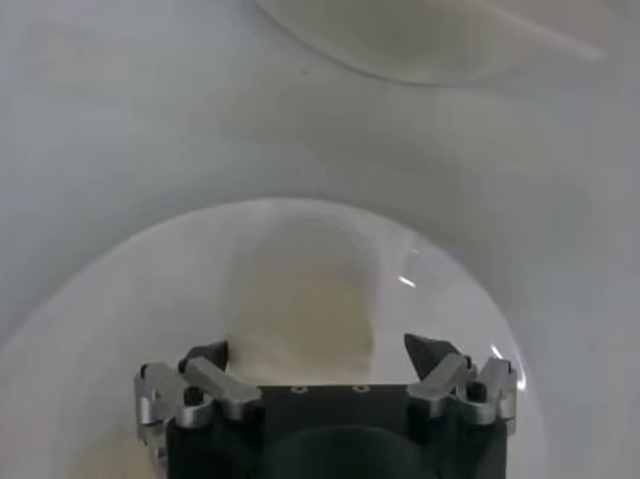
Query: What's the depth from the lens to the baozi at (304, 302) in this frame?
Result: Somewhere near 23.9 centimeters.
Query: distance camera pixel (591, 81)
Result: It's roughly 32.2 centimeters from the lens.
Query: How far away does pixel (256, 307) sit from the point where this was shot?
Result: 23.2 centimeters, roughly.
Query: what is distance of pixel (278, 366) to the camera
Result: Somewhere near 23.5 centimeters.
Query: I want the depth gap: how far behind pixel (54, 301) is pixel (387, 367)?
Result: The gap is 5.6 centimeters.
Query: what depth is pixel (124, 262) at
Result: Somewhere near 21.1 centimeters.
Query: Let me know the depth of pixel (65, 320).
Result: It's roughly 20.0 centimeters from the lens.
